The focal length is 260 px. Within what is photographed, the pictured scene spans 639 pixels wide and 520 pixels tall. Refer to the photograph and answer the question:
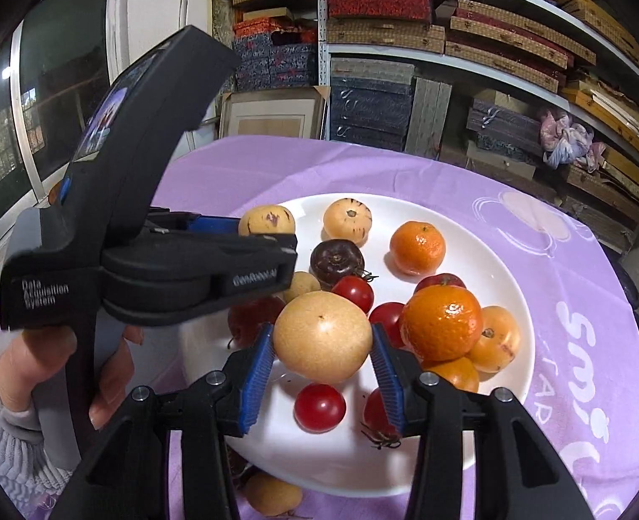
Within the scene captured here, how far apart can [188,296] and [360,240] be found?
0.633 feet

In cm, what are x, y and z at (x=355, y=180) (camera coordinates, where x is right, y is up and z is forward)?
(5.3, 12.1, 37.4)

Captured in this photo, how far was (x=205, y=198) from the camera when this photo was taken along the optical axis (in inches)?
13.59

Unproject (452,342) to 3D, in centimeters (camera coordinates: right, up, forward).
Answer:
(6.8, -4.2, 11.5)

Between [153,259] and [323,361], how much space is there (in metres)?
0.08

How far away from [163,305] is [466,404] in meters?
0.10

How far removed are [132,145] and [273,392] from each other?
0.15m

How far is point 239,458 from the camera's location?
0.10 m

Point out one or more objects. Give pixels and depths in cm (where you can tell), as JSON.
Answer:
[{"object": "pale yellow round fruit", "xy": [323, 336], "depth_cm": 10.5}, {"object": "small yellow fruit", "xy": [273, 494]}, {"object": "plate", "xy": [506, 292], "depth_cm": 16.9}]

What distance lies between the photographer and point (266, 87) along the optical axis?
4.037ft

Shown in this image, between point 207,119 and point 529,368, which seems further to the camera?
point 207,119

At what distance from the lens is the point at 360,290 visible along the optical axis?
0.564 feet

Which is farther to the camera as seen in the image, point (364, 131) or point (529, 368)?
point (364, 131)

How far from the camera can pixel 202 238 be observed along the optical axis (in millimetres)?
91

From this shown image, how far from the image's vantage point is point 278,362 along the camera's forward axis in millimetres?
159

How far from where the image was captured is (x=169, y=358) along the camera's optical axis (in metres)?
0.16

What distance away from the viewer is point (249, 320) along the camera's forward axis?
0.14 metres

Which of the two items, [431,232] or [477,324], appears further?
[431,232]
